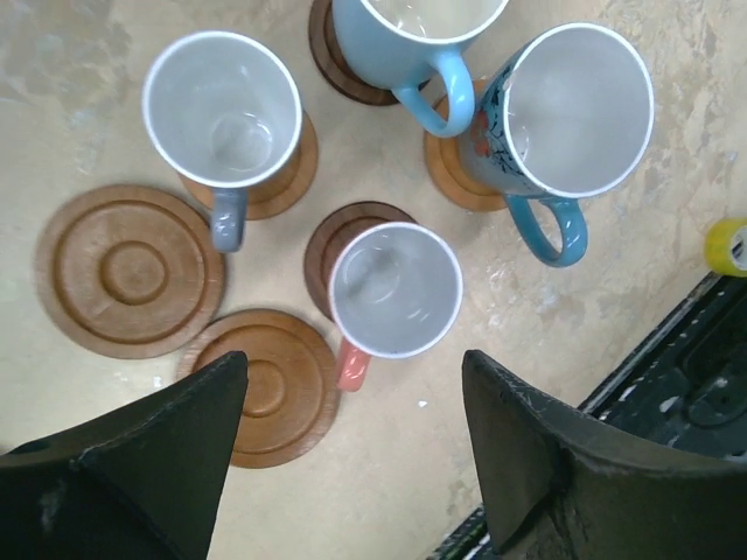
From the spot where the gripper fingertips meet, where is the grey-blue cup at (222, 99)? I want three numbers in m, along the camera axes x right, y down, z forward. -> (-0.082, -0.130, 0.110)
